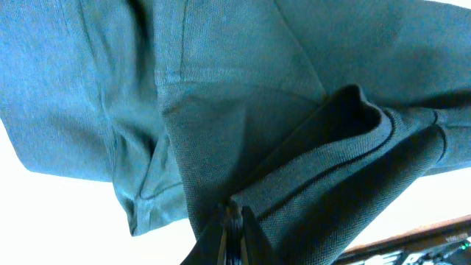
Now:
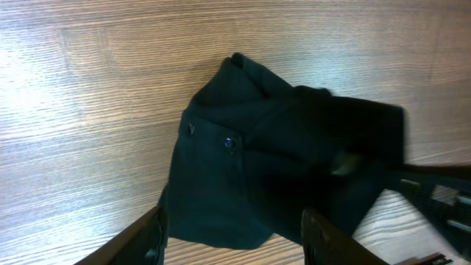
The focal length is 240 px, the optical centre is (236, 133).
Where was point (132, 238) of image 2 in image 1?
on the gripper
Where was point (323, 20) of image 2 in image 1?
out of view
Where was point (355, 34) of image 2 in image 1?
out of view
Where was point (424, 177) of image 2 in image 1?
moved
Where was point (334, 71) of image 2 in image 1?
out of view
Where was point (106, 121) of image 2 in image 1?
out of view
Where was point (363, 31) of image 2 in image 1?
out of view
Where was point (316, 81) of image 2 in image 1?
out of view
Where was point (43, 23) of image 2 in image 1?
out of view
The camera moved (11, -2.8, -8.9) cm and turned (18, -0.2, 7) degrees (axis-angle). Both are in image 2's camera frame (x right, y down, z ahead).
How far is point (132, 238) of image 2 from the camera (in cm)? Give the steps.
In image 1: it moves with the camera, so can't triangulate
Estimated depth ≈ 6.6 cm
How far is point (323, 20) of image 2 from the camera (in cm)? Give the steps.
In image 1: out of view, so can't triangulate
Estimated depth ≈ 29.1 cm
